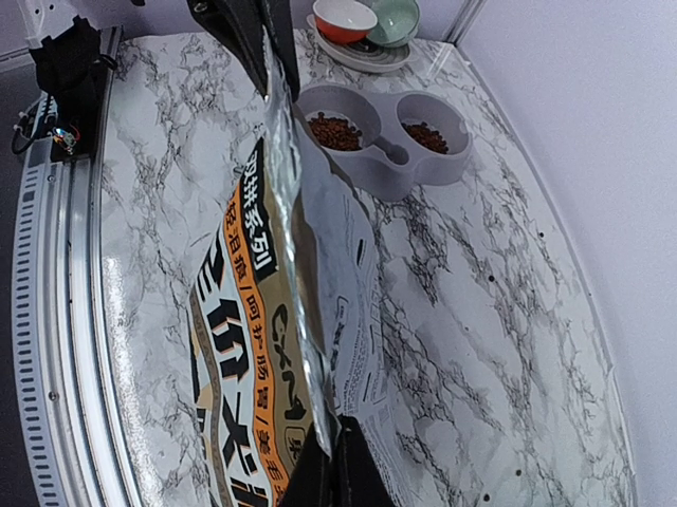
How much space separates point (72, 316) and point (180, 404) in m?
0.156

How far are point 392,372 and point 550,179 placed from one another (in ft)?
1.615

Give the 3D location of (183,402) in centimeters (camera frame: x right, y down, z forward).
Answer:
(-14.9, 15.4, 32.9)

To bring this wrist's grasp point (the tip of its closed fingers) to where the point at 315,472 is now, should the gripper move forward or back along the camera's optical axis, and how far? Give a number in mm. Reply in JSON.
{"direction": "back", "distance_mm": 27}

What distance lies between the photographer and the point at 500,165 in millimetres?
586

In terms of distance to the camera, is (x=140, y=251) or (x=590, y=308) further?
(x=590, y=308)

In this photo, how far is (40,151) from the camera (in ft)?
1.273

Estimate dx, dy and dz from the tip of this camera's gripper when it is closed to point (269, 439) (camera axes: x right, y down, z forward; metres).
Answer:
(-0.024, 0.020, 0.032)

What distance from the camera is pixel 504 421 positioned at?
404 mm

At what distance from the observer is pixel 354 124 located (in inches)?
20.19

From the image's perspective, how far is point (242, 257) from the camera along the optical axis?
0.149 m

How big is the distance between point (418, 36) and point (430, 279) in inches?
23.52

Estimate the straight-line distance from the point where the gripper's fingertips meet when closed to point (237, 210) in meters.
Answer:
0.100

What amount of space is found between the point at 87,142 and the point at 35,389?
1.045 ft

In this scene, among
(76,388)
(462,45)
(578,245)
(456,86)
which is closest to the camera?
(76,388)

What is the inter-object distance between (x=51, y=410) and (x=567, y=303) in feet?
2.384

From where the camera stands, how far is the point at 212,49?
535 mm

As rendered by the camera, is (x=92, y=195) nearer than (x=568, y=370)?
Yes

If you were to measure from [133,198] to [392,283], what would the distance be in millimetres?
337

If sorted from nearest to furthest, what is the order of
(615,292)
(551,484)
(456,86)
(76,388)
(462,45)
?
(76,388) → (551,484) → (615,292) → (456,86) → (462,45)

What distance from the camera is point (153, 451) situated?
0.301 m

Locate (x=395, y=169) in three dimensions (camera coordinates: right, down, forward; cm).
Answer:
(8.2, -10.3, 44.9)

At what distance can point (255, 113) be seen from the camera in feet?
1.624

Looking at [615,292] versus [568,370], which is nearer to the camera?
[568,370]

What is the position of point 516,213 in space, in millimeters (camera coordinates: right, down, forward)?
(309, -62, 549)

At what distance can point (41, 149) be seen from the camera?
15.31 inches

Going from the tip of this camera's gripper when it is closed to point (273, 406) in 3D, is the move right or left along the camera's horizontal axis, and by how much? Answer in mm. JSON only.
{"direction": "left", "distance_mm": 22}
